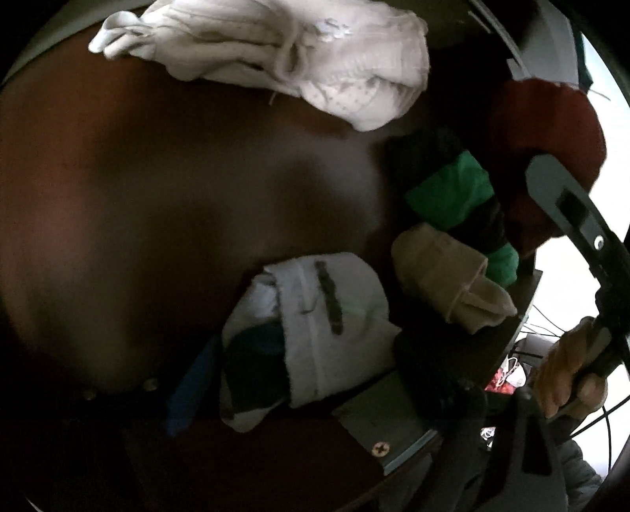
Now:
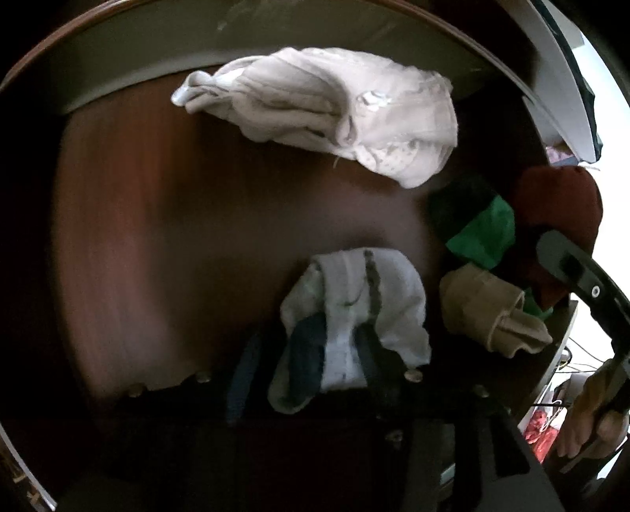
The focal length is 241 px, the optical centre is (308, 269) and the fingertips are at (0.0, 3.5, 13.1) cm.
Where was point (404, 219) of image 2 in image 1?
[357, 166]
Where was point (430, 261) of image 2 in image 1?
[384, 212]
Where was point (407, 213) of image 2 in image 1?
[361, 159]
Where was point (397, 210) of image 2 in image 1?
[350, 156]
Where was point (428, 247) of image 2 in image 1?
[383, 198]
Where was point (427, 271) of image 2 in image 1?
[381, 221]
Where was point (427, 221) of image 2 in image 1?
[384, 170]
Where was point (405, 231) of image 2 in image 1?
[359, 180]
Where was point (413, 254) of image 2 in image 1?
[366, 206]
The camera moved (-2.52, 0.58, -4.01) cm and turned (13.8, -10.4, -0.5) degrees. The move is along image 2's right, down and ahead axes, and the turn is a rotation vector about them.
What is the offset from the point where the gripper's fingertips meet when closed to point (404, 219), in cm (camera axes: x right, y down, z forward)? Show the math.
In image 1: (357, 166)
Lens distortion: too large to triangulate
Estimated depth ≈ 13.9 cm
Right of the camera ≈ 5.9 cm
Down from the camera ≈ -3.1 cm
Offset = (right, down, depth) - fingertips = (5.9, -3.1, 13.9) - (0.0, 3.5, 13.1) = (5.9, -6.6, 0.8) cm
Between the fingers? no
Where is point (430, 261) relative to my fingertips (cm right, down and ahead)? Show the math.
In image 1: (384, 212)
Lens distortion: too large to triangulate
Estimated depth ≈ 14.6 cm
Right of the camera ≈ 8.1 cm
Down from the camera ≈ -0.5 cm
Offset = (right, down, depth) - fingertips = (8.1, -0.5, 14.6) - (0.0, 3.5, 13.1) = (8.1, -4.0, 1.5) cm
Between the fingers? no
